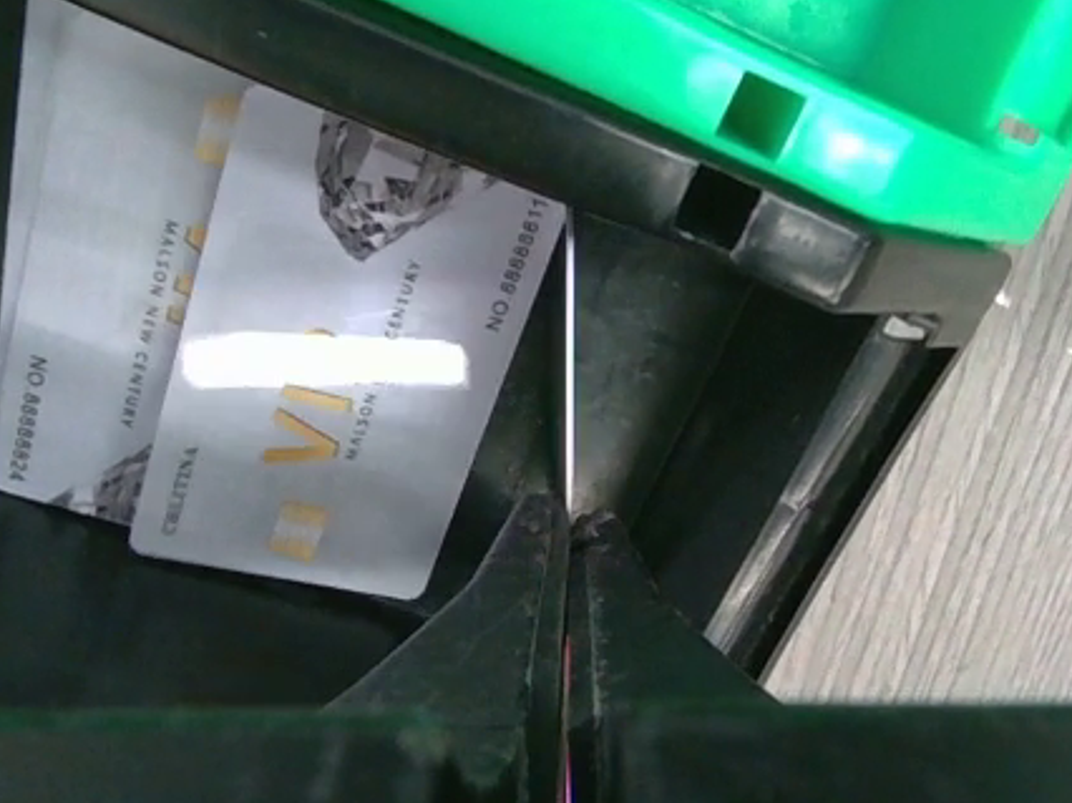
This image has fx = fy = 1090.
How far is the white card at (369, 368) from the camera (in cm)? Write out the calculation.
Physical size ~ 5.4 cm
Endpoints: (190, 317), (495, 404)
Apparent size = sqrt((495 - 190)**2 + (404 - 317)**2) = 317 px
Depth = focal length * physical size / apparent size = 1090 * 5.4 / 317 = 18.6 cm
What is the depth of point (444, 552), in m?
0.205
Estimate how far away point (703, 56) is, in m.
0.102
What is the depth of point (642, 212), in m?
0.107
